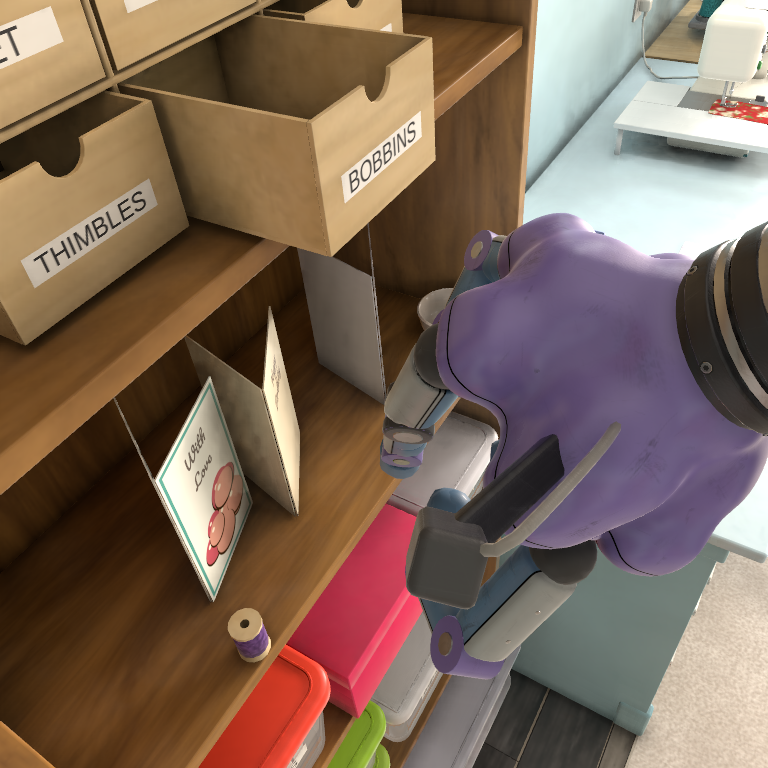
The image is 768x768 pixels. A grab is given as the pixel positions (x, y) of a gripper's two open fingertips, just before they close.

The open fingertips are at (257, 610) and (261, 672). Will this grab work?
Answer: Yes

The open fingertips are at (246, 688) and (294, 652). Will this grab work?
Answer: No

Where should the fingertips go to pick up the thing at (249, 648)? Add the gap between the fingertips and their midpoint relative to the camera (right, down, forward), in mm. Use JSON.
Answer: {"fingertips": [[225, 656], [279, 627]], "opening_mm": 49, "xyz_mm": [-110, 216, 596]}

